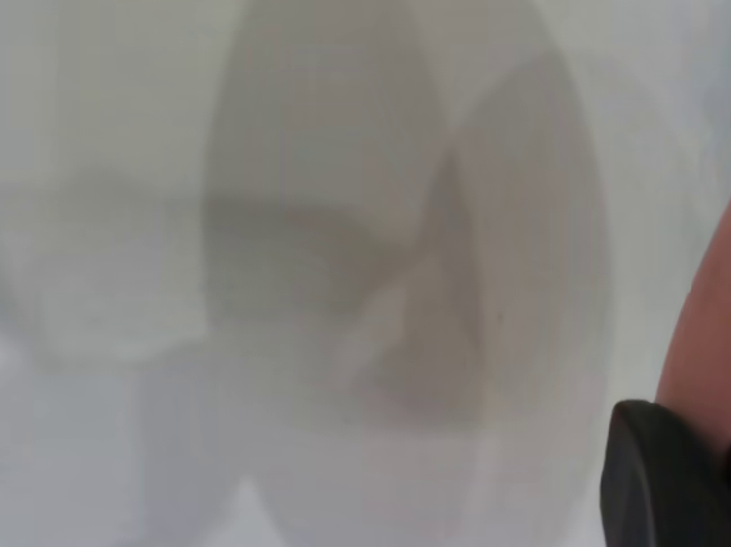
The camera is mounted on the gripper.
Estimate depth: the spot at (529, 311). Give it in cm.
25 centimetres
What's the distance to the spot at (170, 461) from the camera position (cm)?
15 centimetres
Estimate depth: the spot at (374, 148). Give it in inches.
7 inches
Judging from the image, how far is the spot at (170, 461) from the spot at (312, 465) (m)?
0.04 metres
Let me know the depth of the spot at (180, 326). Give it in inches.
6 inches
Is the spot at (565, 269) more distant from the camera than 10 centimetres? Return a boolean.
True
